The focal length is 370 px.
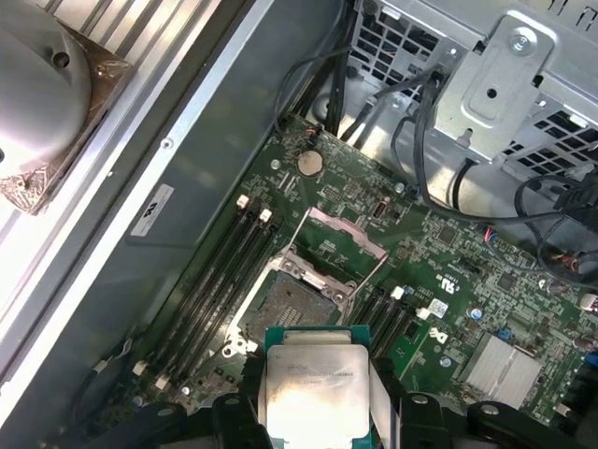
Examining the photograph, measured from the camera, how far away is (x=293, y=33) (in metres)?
0.225

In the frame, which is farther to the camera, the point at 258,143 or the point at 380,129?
the point at 380,129

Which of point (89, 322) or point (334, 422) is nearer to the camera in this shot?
point (334, 422)

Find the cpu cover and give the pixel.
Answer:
[347, 231]

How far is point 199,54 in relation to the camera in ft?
0.494

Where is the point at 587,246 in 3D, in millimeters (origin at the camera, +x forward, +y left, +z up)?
(284, -225, -14)

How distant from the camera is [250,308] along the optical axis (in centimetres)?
29.0

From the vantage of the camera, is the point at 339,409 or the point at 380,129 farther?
the point at 380,129

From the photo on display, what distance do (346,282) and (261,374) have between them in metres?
0.163

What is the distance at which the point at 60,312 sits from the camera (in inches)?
5.75

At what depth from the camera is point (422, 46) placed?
9.51 inches

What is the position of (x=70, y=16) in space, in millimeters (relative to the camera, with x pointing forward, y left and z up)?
(338, 208, 196)

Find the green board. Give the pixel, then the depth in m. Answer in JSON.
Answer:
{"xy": [487, 282], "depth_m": 0.290}

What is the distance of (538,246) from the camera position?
0.285 metres

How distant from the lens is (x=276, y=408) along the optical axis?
153mm

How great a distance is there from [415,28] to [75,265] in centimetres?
23.1

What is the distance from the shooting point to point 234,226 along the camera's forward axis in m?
0.294

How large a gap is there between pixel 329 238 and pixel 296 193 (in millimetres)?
44

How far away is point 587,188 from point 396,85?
0.494 feet
